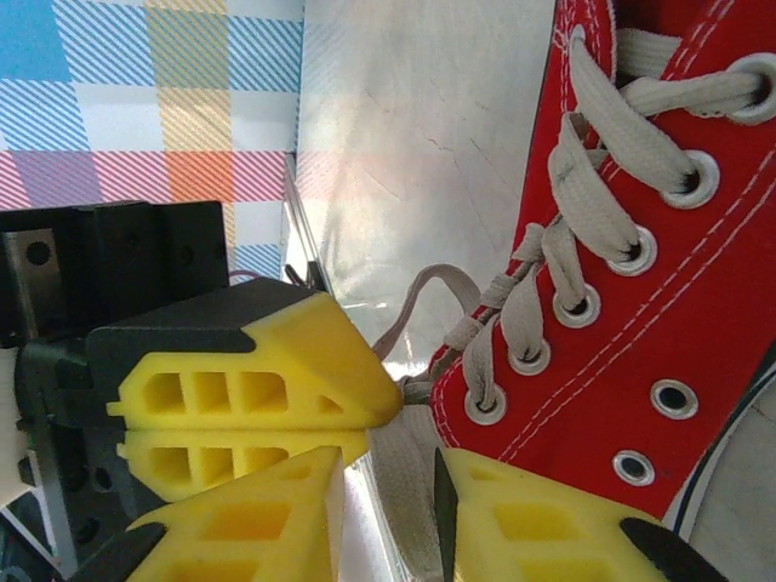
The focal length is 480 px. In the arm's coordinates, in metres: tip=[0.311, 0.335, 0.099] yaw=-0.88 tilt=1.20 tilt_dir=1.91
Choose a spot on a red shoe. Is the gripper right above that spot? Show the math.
Red shoe: at (618, 351)
Where the gripper would land: (545, 438)
Gap right in the image ~ 0.012 m
Gap up in the image ~ 0.022 m
Image right, in the arm's axes = (cos(yaw), sin(yaw)) = (cos(-0.88), sin(-0.88)) = (0.637, -0.771)
Image up, in the arm's axes = (-sin(yaw), cos(yaw)) = (0.771, 0.637)
Move = gap right * image right + gap up * image up = 0.012 * (0.637, -0.771) + 0.022 * (0.771, 0.637) = (0.025, 0.005) m
Goal = tip + move = (0.311, 0.335) + (0.025, 0.005) = (0.336, 0.340) m
Distance to move = sqrt(0.025**2 + 0.005**2) = 0.025 m
Lined up (within 0.02 m)? 0.025 >= 0.02, so no
